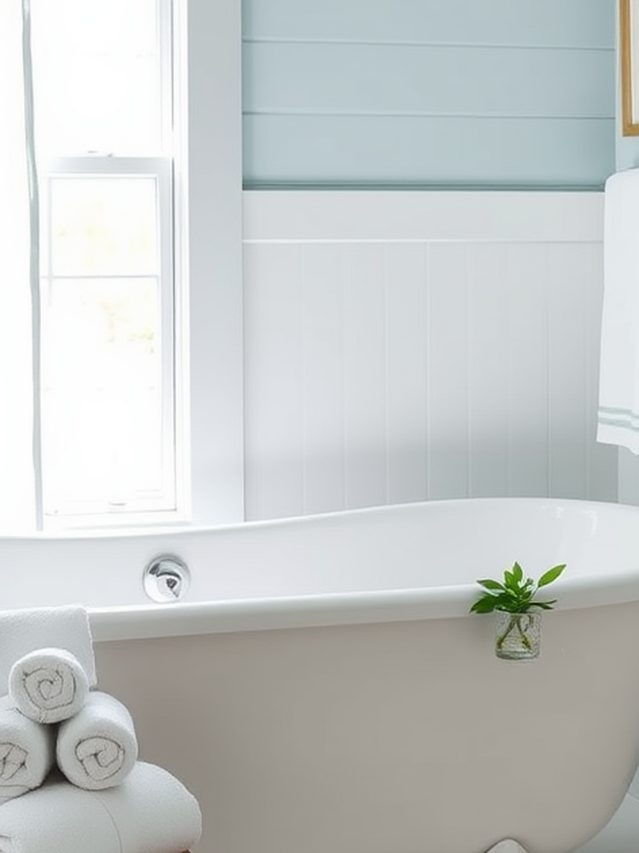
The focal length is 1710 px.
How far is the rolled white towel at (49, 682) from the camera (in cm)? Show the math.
Endpoints: (8, 686), (90, 686)
True size ≈ 10.1 cm
Size in pixels = 90 - 8 = 82 px
Distance = focal length * true size / size in pixels = 1710 * 10.1 / 82 = 210.6 cm
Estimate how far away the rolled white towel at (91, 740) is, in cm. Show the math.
Endpoints: (95, 690), (95, 791)
True size ≈ 12.4 cm
Size in pixels = 791 - 690 = 101 px
Distance = focal length * true size / size in pixels = 1710 * 12.4 / 101 = 209.9 cm
